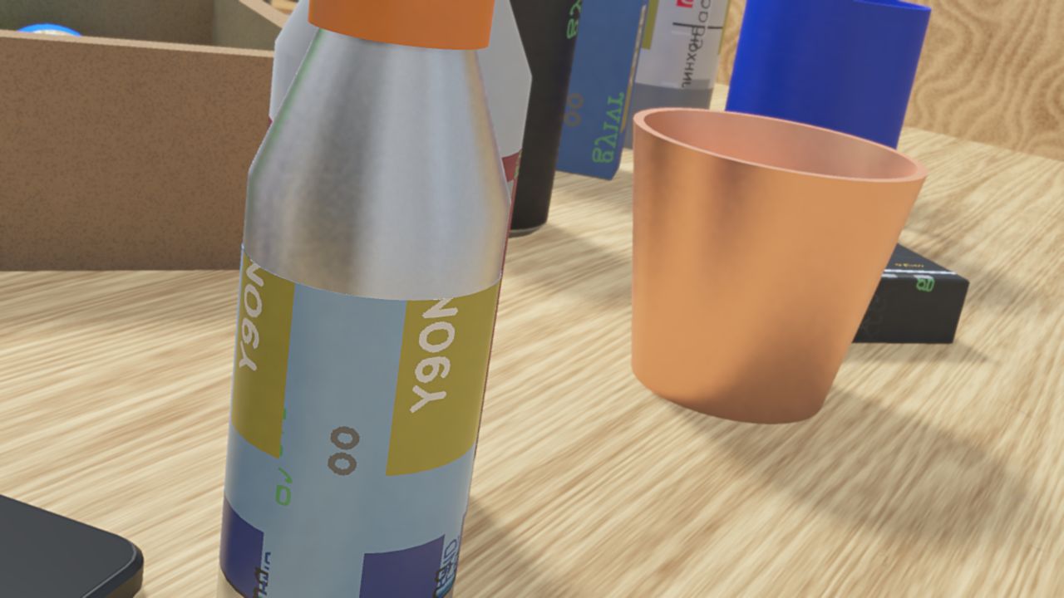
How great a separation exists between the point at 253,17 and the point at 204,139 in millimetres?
123

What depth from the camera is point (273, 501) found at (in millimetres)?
206

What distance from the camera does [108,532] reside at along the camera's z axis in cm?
24.1

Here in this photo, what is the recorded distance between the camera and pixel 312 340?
0.639ft

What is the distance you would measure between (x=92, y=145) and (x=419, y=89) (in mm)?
233

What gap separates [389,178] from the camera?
0.188 meters

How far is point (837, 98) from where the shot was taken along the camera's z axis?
540 mm

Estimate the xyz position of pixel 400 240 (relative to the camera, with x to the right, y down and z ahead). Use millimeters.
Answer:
(-21, -9, 189)

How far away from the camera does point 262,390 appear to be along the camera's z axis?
20.2cm

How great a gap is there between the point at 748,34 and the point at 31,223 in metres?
0.329

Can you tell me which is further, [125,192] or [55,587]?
[125,192]

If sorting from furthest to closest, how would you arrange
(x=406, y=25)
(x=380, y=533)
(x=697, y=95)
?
1. (x=697, y=95)
2. (x=380, y=533)
3. (x=406, y=25)

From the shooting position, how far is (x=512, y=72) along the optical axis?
0.795ft

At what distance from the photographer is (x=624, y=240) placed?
0.535 metres

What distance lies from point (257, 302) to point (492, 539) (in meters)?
0.101

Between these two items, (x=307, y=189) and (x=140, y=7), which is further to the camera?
(x=140, y=7)

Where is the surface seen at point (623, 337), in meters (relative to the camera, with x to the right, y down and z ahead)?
(0.032, 0.013, 0.417)

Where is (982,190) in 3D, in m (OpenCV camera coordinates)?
(0.289, -0.070, 0.776)

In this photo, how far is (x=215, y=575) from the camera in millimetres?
247

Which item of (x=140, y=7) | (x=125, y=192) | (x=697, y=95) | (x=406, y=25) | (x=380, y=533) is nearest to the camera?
(x=406, y=25)

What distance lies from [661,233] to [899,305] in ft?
0.453

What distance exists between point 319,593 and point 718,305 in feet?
0.564

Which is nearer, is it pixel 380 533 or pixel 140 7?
pixel 380 533
